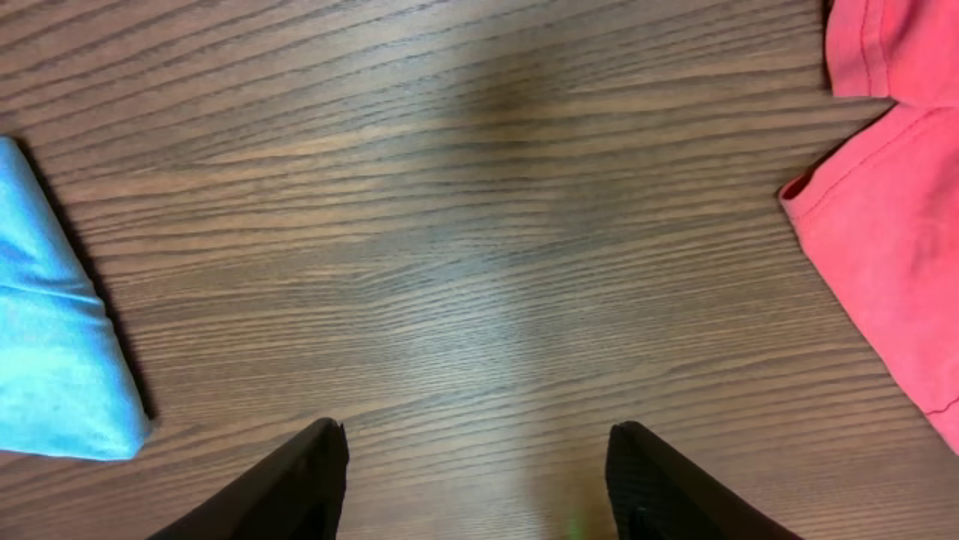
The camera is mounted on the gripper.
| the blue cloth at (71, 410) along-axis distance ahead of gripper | 14.2 centimetres |
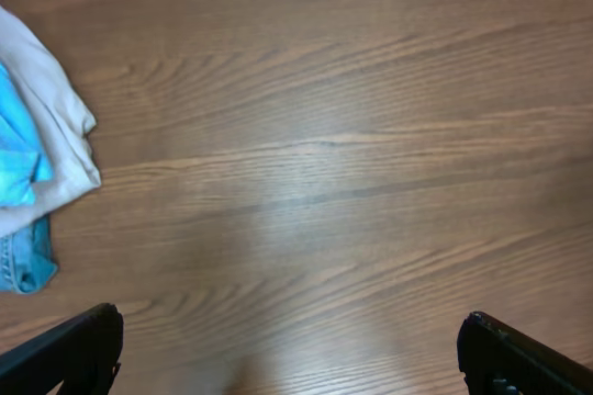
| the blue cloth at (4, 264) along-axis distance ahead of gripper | 22.9 centimetres |
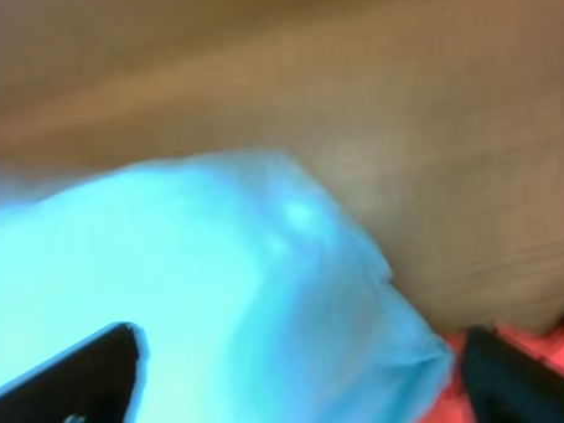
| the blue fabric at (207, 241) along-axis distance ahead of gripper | 21.0 centimetres |
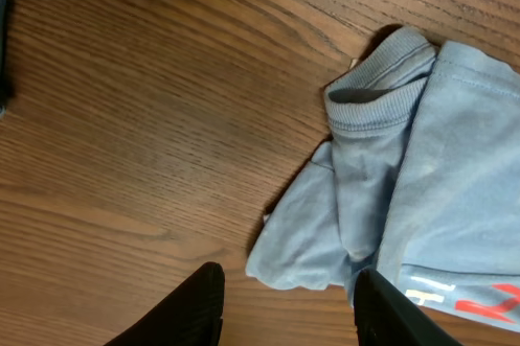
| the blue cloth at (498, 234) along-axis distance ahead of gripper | 10.3 centimetres |
